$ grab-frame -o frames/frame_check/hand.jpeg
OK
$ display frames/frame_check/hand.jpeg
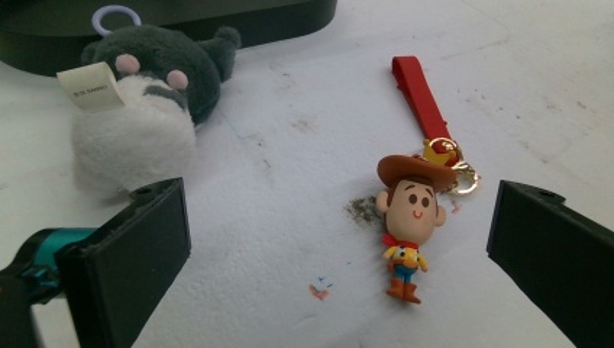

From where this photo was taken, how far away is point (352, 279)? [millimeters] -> 151 millimeters
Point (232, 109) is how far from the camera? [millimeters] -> 212 millimeters
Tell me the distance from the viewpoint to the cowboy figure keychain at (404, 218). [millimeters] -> 152 millimeters
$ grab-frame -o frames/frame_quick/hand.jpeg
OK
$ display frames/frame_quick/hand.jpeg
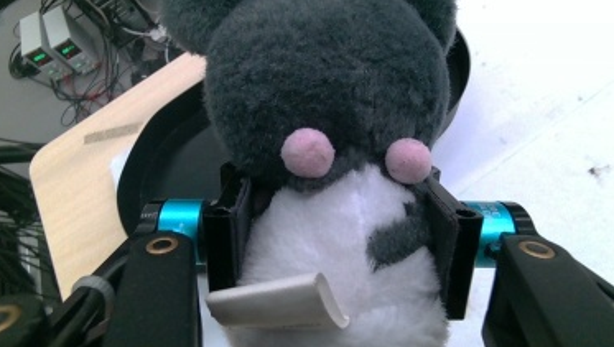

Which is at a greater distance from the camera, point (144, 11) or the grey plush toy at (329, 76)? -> Point (144, 11)
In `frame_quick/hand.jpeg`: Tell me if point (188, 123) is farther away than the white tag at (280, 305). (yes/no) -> Yes
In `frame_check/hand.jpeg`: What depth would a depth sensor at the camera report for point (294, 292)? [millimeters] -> 144 millimeters
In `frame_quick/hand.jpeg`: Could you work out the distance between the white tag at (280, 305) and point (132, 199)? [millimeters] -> 257 millimeters
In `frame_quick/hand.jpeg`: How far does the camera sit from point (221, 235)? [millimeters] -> 78 millimeters
